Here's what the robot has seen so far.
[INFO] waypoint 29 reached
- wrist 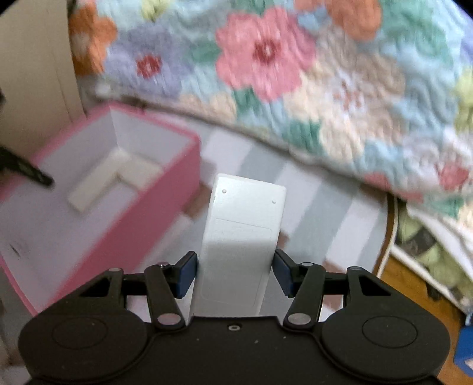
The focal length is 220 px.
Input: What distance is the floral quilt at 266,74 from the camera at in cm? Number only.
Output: 26.9
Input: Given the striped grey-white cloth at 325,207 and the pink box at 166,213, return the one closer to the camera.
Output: pink box
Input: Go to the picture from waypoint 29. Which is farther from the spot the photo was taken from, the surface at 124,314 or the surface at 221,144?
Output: surface at 221,144
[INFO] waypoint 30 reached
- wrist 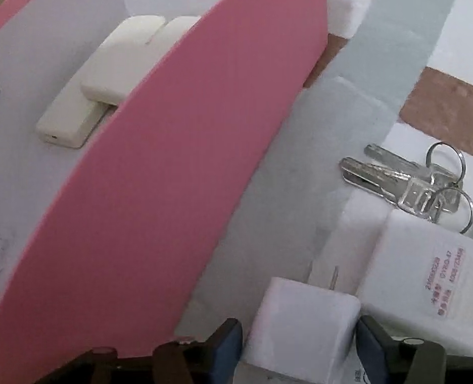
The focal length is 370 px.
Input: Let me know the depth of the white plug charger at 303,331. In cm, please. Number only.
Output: 11.9
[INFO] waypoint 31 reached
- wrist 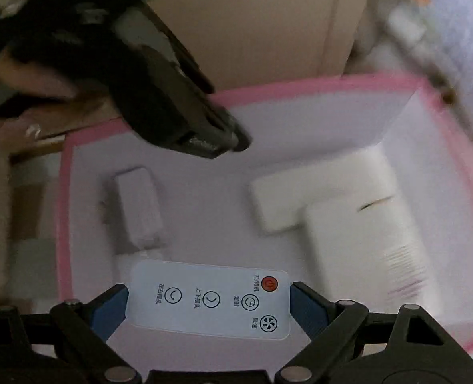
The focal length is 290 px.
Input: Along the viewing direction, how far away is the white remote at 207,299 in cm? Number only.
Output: 11.9
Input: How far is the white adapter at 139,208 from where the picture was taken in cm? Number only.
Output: 22.2
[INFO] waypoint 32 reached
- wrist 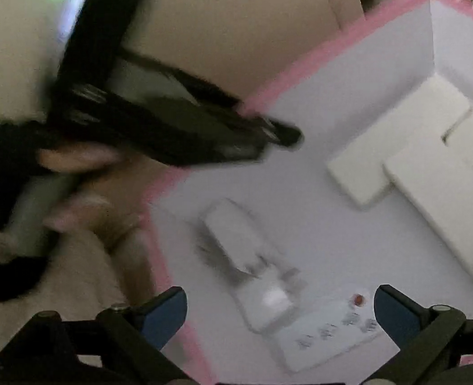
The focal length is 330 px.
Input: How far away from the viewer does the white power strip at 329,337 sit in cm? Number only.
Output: 22.7
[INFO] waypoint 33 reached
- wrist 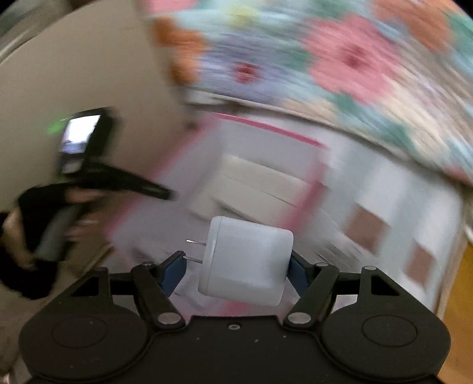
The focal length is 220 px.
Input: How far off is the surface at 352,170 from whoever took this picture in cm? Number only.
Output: 35.2
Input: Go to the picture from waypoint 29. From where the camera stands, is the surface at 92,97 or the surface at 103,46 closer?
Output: surface at 103,46
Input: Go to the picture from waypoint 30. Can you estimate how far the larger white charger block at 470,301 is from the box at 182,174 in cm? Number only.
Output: 13.7
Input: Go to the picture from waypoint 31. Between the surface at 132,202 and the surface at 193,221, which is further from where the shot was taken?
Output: surface at 193,221
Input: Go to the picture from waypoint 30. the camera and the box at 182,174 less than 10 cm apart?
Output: no
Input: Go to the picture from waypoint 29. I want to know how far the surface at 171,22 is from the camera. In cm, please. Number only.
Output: 23.3
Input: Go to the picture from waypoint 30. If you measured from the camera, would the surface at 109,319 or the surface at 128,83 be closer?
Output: surface at 109,319
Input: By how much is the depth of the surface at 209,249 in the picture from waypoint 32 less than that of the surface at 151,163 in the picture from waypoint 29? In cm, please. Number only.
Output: 7.3
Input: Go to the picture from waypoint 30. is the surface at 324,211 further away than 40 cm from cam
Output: no
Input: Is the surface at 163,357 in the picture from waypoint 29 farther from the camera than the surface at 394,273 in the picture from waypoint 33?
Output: no
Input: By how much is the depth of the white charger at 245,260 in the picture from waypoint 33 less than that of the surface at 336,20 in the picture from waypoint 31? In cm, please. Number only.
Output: 11.5
